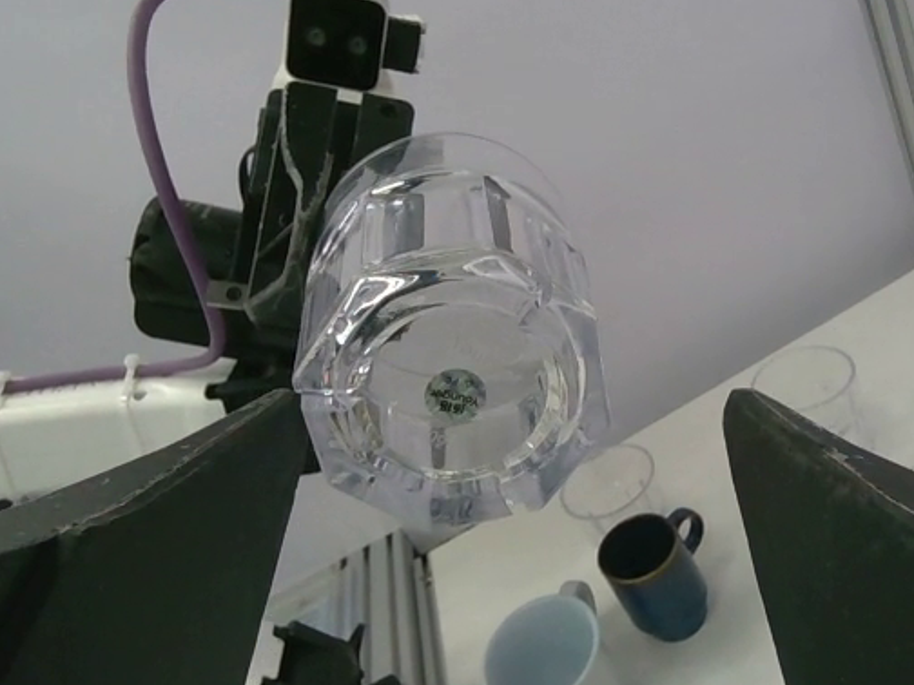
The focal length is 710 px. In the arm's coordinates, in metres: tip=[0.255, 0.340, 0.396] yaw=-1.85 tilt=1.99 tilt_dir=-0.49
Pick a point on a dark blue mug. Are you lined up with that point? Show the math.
Dark blue mug: at (651, 573)
Where the gripper would land, going straight down: (515, 404)
Error right in the picture ~ -0.046 m (as if seen from straight overhead; perspective puts the point's pixel right of the landing spot)
Error up in the picture ~ 0.286 m (as if seen from straight overhead; perspective puts the point's pixel below the landing spot)
Picture right, in the arm's axes = (cos(yaw), sin(yaw)) = (cos(-1.85), sin(-1.85)) = (-0.276, -0.961)
Picture up, in the arm's axes = (-sin(yaw), cos(yaw)) = (0.961, -0.276)
Move = error right * picture right + error up * picture up = -0.046 * (-0.276, -0.961) + 0.286 * (0.961, -0.276) = (0.288, -0.035) m
New position = tip + move = (0.255, 0.340) + (0.288, -0.035) = (0.543, 0.305) m
Distance to move = sqrt(0.288**2 + (-0.035)**2) = 0.290 m
Lined up (within 0.02 m)? 0.290 >= 0.02, so no
